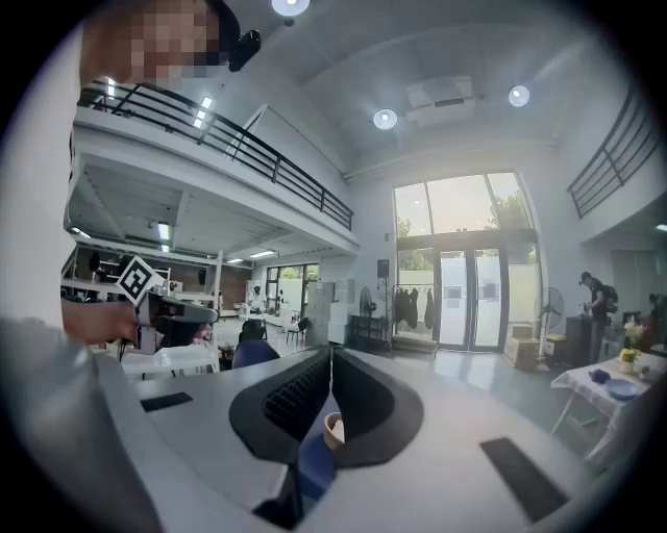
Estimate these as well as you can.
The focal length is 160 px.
How far off is pixel (x=317, y=154) from pixel (x=225, y=210)?
a: 0.94 meters
b: 4.63 meters
c: 1.60 meters
d: 2.72 meters
-> d: 2.72 meters
depth from camera for pixel (x=229, y=350)
a: 0.88 meters
b: 1.87 meters
-> b: 1.87 meters
How much distance separates the camera from pixel (x=225, y=210)?
a: 1.37 meters
b: 4.30 meters
c: 2.42 meters
-> c: 2.42 meters
quick q: pixel (x=317, y=154) under 2 meters from the cam?
a: No
b: Yes
-> a: No
Is the separation between pixel (x=269, y=191) and the camera under 1 meter?
a: No
b: Yes
-> a: No
Camera-to-pixel (x=372, y=228) range?
a: 4.18 meters
b: 6.88 meters
-> a: 4.18 meters
Could you check if pixel (x=372, y=280) is closer to the camera than 6 meters?
a: No
b: Yes
-> b: Yes
